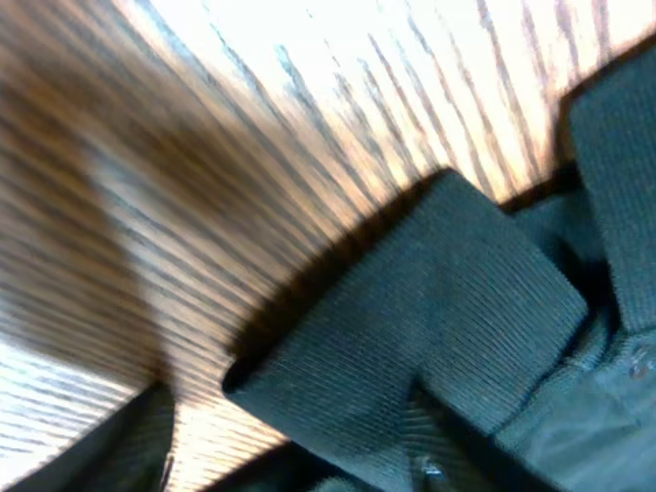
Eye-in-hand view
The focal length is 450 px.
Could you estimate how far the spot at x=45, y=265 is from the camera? About 0.064 metres.
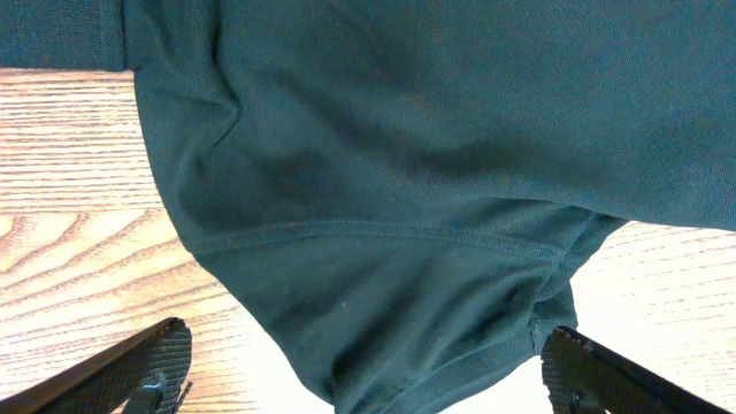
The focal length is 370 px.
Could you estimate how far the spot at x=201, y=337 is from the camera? About 0.205 metres.
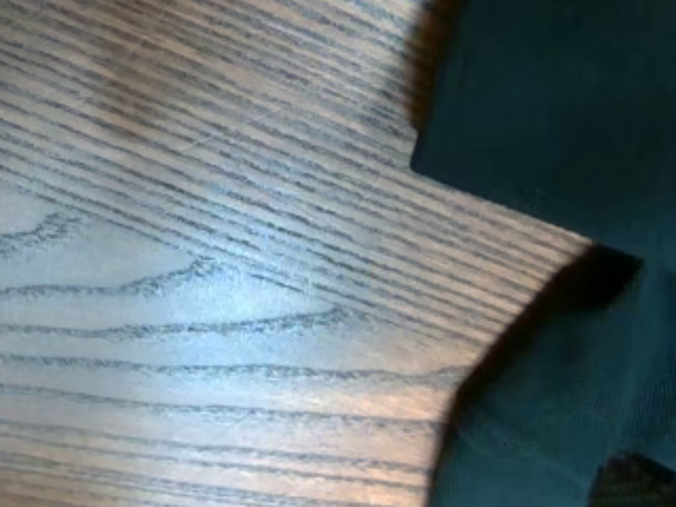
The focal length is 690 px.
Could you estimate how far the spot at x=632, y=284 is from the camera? About 0.153 metres.
